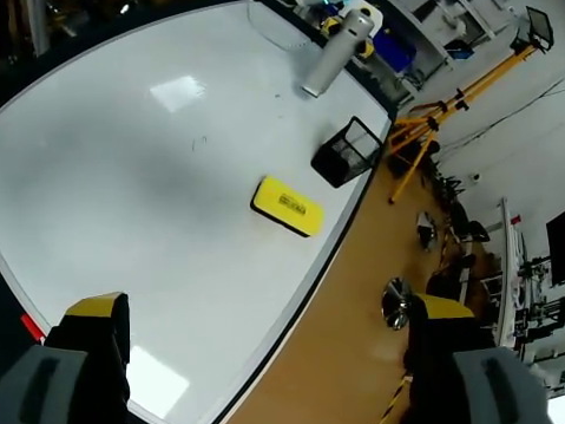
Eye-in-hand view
Q: In the actual world, the spot at pixel <263, 161> is how far from the spot at pixel <172, 38> in cm?
A: About 33.6 cm
Q: Depth to the spot at pixel <407, 44>, please. [cm]
A: About 149.0 cm
Q: Is the distance from the camera to the spot at pixel <172, 38> smaller than the distance from the camera to the spot at pixel <115, 5>? (yes/no)
A: Yes
Q: The spot at pixel <464, 57> or the spot at pixel <263, 161>, which one's closer?
A: The spot at pixel <263, 161>
Q: How far away does the spot at pixel <451, 73> sit from the point where this was shot in cm?
A: About 155.0 cm
Q: Measure the spot at pixel <210, 361> to the spot at pixel <451, 73>, straight line. [cm]
A: About 244.7 cm
Q: the depth at the spot at pixel <210, 361> in cm?
A: About 26.9 cm
